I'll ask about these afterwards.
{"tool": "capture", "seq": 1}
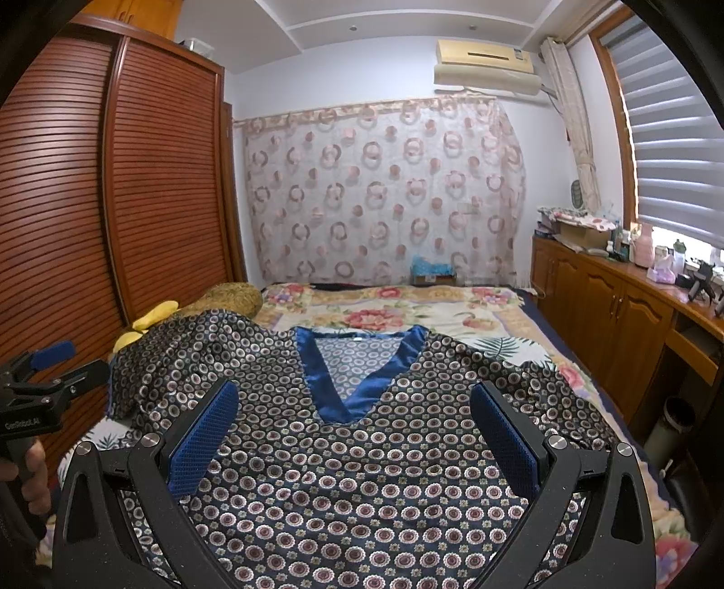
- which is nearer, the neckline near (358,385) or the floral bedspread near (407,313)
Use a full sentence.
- Looking at the neckline near (358,385) and the floral bedspread near (407,313), the camera sits closer to the neckline.
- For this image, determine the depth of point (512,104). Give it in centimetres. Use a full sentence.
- The z-distance from the camera to point (512,104) is 153.9 cm.
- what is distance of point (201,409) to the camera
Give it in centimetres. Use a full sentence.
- In this image, the depth of point (201,409) is roughly 8.2 cm.
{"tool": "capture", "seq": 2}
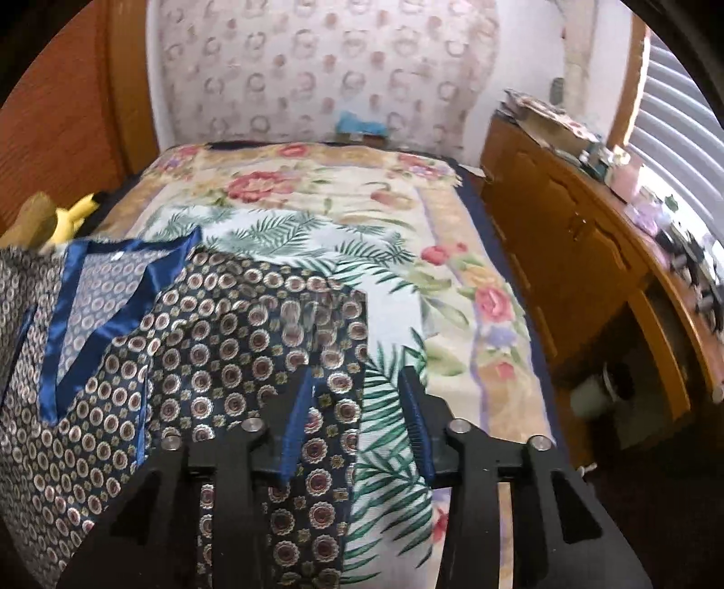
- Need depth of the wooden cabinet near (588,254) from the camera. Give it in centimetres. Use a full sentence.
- The wooden cabinet near (588,254) sits 76.7 cm from the camera.
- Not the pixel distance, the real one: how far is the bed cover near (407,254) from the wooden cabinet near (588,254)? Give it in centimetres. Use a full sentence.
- As the crow flies, the bed cover near (407,254) to the wooden cabinet near (588,254) is 76.4 cm.
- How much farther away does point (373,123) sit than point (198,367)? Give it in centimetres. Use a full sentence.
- Compared with point (198,367), point (373,123) is farther from the lens by 137.1 cm.
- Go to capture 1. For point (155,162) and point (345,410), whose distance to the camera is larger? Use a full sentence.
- Between point (155,162) and point (345,410), the greater distance from the camera belongs to point (155,162).
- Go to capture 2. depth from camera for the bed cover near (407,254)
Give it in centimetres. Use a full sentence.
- The image puts the bed cover near (407,254) at a depth of 68.0 cm.
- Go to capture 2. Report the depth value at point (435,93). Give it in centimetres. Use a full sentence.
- Looking through the camera, point (435,93) is about 135.4 cm away.
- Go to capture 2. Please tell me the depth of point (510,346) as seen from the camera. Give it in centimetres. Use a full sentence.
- Along the camera's viewing axis, point (510,346) is 52.2 cm out.
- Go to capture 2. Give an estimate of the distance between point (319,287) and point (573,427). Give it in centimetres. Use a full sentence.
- The distance separating point (319,287) and point (573,427) is roughly 129.1 cm.
